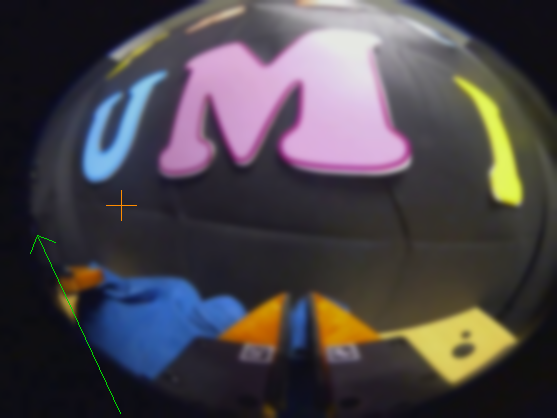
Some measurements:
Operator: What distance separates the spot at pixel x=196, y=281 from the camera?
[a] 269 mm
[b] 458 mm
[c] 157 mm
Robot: a
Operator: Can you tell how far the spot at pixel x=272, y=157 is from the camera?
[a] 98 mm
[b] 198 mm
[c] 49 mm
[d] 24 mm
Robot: b
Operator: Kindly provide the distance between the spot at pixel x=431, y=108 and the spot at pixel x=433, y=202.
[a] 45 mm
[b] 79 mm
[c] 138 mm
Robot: c
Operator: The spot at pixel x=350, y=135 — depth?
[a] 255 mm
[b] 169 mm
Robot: b
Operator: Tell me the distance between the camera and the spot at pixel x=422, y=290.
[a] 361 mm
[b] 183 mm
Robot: b
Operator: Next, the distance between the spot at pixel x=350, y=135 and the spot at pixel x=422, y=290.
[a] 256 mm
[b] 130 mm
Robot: a
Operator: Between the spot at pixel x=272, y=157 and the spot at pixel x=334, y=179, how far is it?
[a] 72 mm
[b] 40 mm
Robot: a
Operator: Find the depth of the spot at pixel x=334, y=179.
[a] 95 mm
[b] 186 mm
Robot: b
